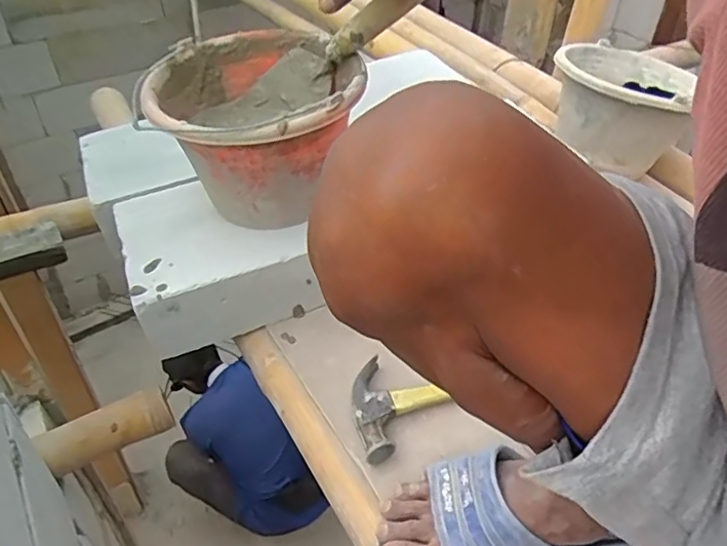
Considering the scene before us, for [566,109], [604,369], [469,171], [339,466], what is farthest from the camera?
[566,109]

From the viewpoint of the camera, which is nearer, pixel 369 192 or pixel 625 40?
pixel 369 192

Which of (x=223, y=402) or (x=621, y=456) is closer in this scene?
(x=621, y=456)

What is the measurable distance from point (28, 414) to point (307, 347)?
1.296ft

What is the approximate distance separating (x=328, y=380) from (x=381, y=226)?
0.474 meters

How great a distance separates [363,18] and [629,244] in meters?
0.452

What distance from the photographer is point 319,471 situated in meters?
0.616

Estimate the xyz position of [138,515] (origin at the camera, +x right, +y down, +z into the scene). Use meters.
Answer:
(-0.854, 0.922, 2.228)

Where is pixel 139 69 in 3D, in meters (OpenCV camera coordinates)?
(-0.955, -0.869, 2.503)

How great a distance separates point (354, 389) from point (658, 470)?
36.5 centimetres

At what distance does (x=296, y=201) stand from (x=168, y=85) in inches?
7.81

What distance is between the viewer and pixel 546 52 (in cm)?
157.8

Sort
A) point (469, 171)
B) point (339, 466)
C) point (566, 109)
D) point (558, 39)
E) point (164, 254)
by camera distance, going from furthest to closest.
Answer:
point (558, 39), point (566, 109), point (164, 254), point (339, 466), point (469, 171)

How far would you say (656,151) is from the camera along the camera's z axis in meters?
0.941

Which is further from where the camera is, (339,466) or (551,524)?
(339,466)

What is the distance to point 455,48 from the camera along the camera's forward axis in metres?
1.295

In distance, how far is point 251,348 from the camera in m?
0.707

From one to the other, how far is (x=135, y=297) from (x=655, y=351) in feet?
1.707

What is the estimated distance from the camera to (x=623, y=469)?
29.5cm

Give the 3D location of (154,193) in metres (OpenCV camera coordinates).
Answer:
(-0.271, -0.103, 0.760)

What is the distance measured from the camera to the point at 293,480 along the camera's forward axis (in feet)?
6.409

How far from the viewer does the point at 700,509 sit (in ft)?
1.081

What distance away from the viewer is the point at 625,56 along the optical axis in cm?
99.8
